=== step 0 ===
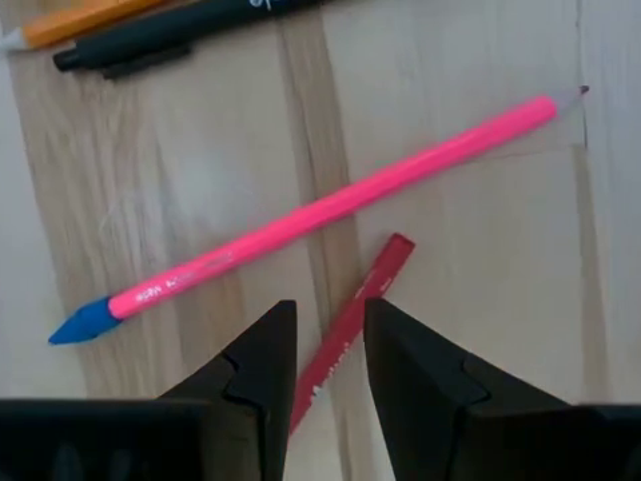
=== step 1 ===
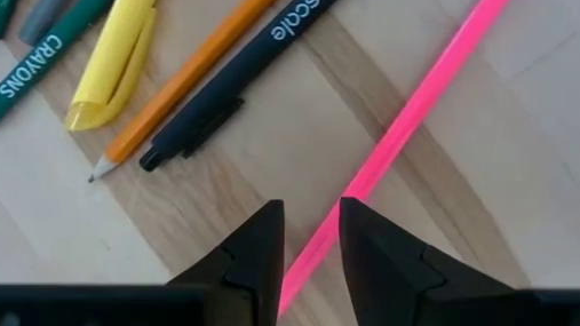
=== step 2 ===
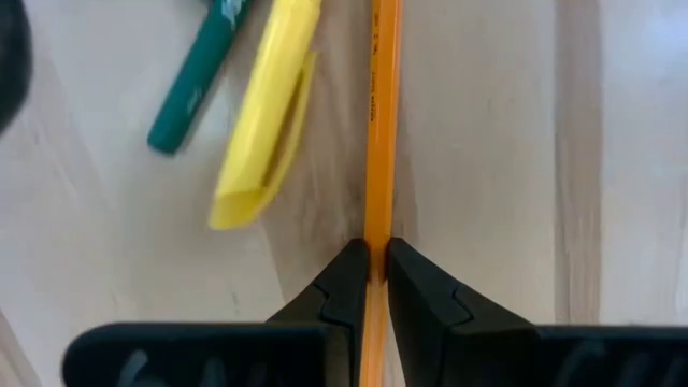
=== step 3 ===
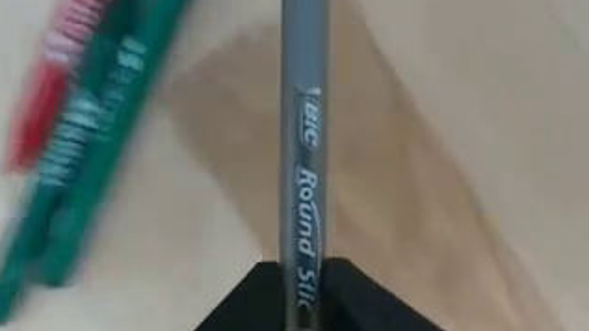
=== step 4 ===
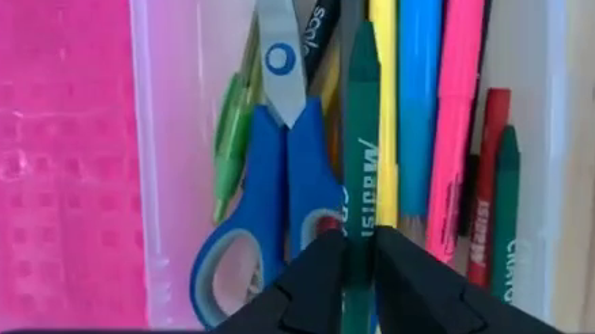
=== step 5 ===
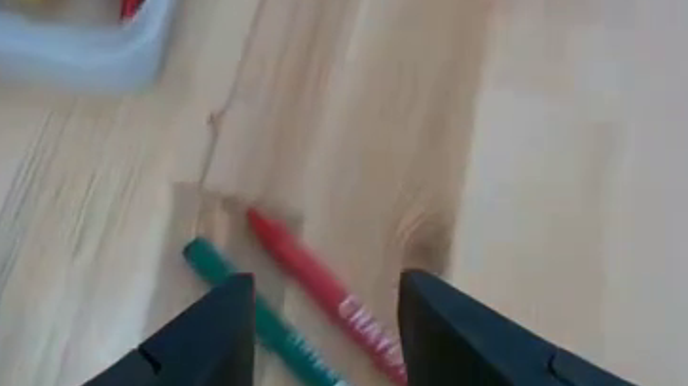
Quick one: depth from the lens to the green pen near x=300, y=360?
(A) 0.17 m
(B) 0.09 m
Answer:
A
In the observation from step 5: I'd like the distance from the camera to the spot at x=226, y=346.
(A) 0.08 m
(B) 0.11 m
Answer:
A
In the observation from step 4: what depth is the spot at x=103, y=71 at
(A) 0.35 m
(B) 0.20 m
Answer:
B
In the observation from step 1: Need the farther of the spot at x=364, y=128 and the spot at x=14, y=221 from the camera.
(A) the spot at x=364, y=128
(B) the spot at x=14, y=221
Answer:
B
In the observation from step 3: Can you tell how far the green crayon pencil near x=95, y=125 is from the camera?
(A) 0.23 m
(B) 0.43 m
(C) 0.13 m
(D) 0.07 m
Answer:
C
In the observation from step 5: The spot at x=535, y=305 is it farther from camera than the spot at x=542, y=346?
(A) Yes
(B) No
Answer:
A
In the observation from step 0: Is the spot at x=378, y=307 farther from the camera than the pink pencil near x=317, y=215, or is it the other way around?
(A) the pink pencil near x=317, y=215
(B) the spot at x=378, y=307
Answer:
A
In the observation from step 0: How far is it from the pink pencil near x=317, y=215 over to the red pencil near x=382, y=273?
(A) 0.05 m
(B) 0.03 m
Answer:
B
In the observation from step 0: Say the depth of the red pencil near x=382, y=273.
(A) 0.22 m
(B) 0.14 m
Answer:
B
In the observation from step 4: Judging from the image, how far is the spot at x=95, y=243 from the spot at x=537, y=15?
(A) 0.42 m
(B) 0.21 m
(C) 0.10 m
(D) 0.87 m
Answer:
B
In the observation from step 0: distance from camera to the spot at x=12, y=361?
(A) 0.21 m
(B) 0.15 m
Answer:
B
